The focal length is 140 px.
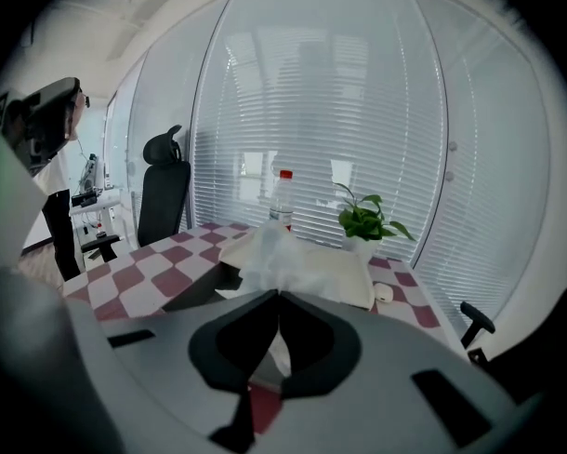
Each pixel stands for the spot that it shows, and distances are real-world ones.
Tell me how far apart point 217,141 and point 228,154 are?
0.091 metres

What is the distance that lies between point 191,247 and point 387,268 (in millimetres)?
604

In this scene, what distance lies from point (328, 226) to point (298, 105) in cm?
46.2

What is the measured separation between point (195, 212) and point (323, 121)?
2.485 feet

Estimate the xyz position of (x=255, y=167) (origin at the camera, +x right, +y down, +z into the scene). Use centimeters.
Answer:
(-11.4, -23.8, 53.3)

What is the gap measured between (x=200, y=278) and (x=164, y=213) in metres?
0.536

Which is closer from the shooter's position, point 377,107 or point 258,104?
point 377,107

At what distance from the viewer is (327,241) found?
1.737 feet

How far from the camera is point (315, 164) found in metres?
0.462

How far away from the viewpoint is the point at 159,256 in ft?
0.973

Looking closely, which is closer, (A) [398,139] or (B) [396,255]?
(A) [398,139]

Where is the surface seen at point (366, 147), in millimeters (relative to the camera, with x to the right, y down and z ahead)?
(279, -266, 392)

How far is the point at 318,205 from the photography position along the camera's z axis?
1.652ft

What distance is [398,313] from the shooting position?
8.26 inches

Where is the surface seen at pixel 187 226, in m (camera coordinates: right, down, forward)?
(-0.565, -0.002, 0.732)

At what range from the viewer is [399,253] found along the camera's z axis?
44.2cm

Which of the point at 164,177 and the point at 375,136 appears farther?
the point at 164,177

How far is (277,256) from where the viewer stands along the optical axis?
0.390 ft

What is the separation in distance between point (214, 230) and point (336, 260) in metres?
0.450

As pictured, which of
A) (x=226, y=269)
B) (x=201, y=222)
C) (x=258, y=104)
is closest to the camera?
(x=226, y=269)

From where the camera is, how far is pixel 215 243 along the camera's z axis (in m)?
0.417

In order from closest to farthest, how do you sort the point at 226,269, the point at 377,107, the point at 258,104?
1. the point at 226,269
2. the point at 377,107
3. the point at 258,104

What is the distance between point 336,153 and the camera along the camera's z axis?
43.0 centimetres
